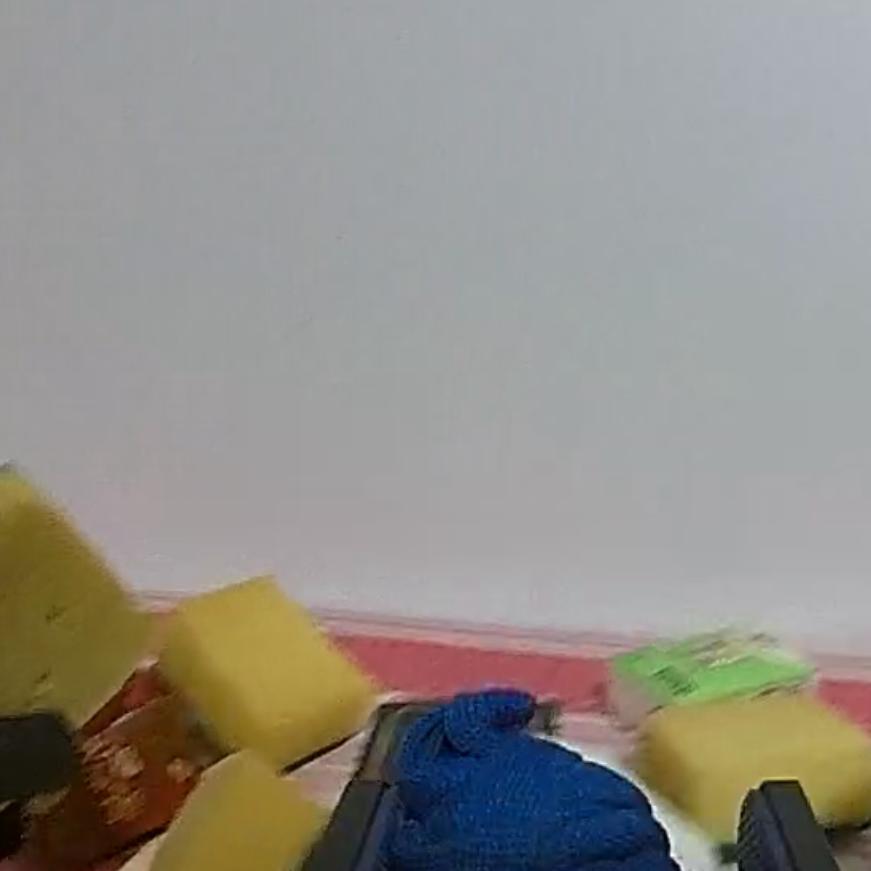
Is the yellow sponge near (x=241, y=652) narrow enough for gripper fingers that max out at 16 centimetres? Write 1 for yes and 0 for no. 1
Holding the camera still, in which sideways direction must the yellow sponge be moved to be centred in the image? Right.
